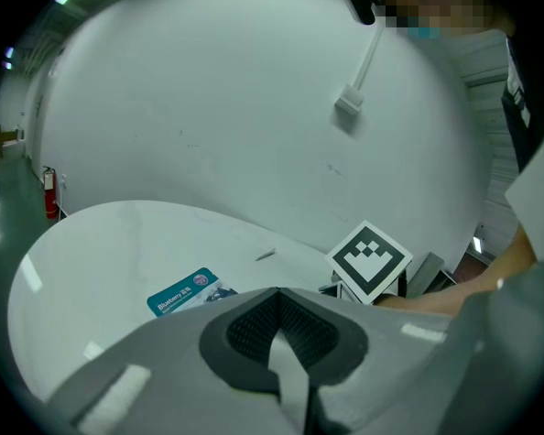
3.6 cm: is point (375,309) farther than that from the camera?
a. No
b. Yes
b
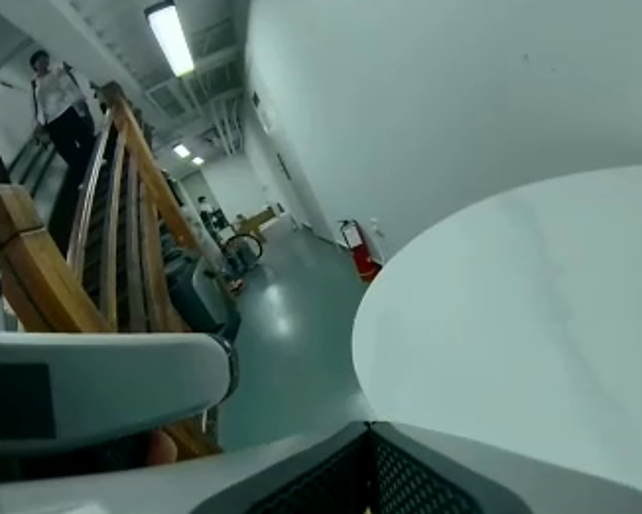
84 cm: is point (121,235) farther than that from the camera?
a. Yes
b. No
a
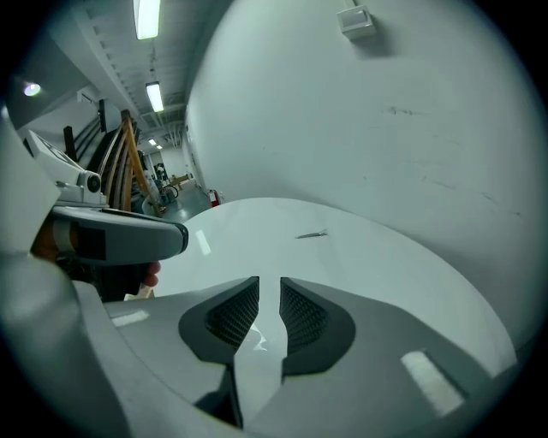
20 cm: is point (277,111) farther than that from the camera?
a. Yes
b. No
a
